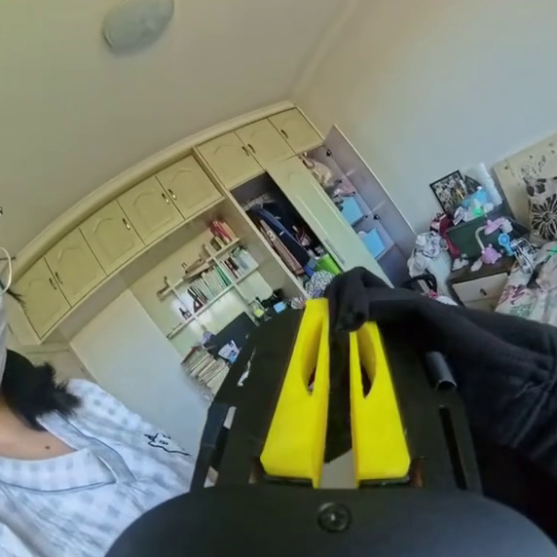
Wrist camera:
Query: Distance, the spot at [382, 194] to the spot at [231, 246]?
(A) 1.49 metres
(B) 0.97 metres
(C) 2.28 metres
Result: A
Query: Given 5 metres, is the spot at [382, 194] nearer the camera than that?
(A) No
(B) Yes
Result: B
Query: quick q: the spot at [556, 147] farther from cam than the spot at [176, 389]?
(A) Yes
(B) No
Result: B
